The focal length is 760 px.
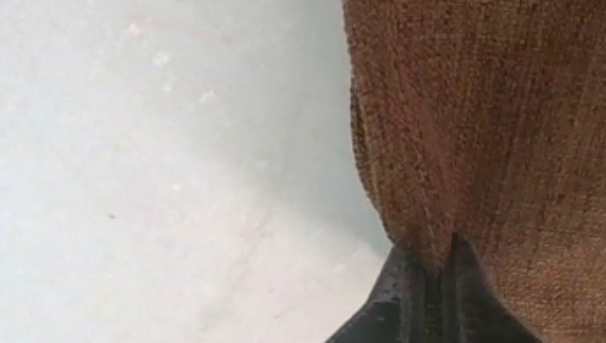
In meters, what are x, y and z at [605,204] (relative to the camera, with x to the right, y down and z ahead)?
(0.058, 0.006, 0.138)

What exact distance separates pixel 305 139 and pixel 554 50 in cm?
4.6

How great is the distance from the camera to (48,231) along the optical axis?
152mm

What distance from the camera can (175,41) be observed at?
130mm

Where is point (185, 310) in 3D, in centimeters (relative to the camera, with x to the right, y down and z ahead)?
(-2.3, 2.8, 16.1)

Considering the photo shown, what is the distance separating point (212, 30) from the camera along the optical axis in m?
0.128

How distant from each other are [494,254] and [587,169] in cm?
2.5

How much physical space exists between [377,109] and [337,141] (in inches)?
0.55

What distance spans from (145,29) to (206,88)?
0.045 feet

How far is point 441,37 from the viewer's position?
4.88 inches

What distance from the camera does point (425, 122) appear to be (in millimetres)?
130

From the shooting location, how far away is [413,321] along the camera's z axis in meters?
0.103

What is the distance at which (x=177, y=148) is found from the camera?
0.462 ft

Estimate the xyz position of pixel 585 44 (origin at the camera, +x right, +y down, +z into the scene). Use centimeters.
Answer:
(4.8, -2.2, 12.3)

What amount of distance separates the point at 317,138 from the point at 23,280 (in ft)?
0.216

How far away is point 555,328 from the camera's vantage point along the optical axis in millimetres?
155

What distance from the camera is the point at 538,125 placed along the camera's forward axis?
0.131 metres
